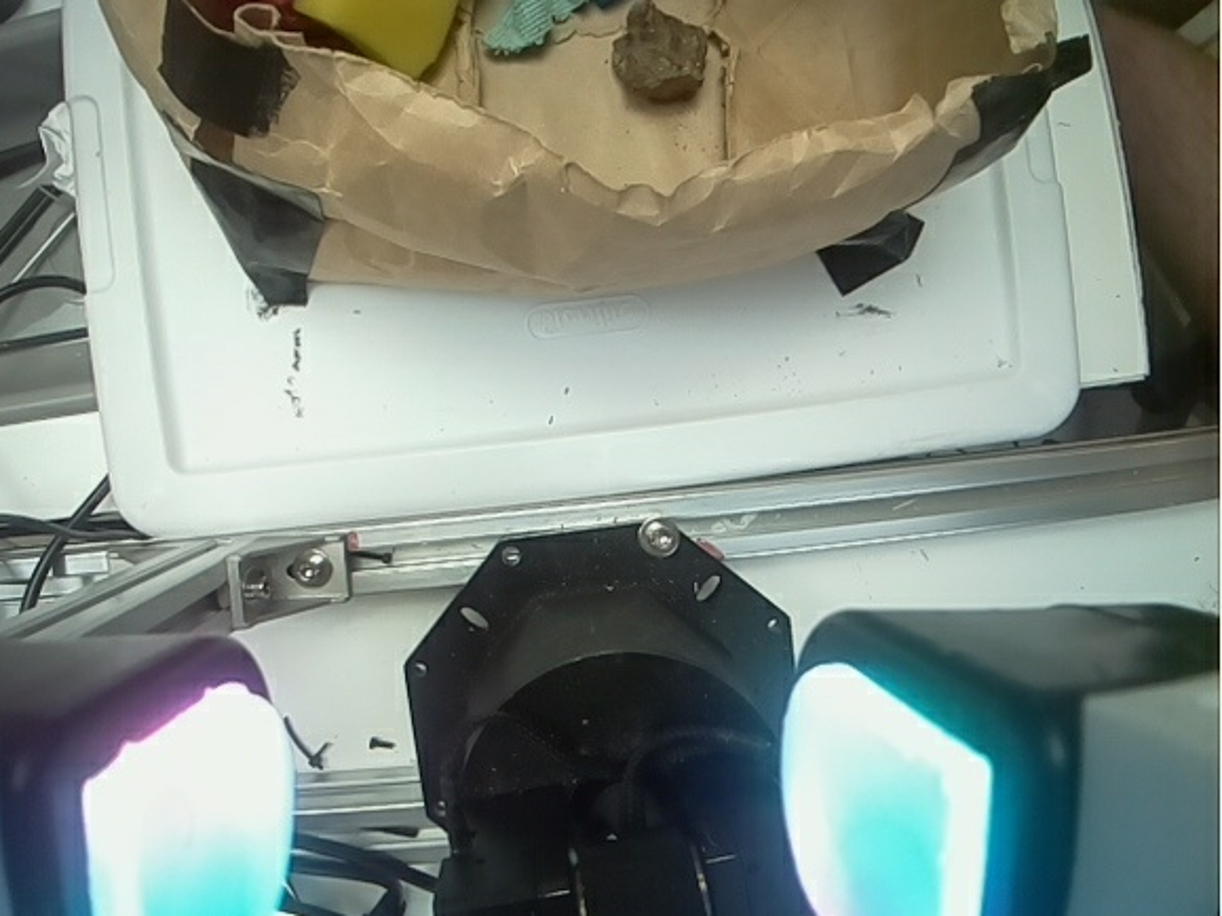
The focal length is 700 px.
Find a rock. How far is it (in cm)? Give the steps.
Pixel: (663, 49)
Edge pixels: (620, 36), (701, 81)
Size in the image = √((701 - 620)² + (81 - 36)²) = 93 px
True size ≈ 3.6 cm
Distance = focal length × true size / size in the image = 700 × 3.6 / 93 = 27.1 cm
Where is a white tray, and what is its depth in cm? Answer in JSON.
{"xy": [568, 393], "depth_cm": 28.9}
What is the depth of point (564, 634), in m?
0.235
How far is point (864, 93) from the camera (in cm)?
27.5
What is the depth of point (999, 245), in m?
0.283
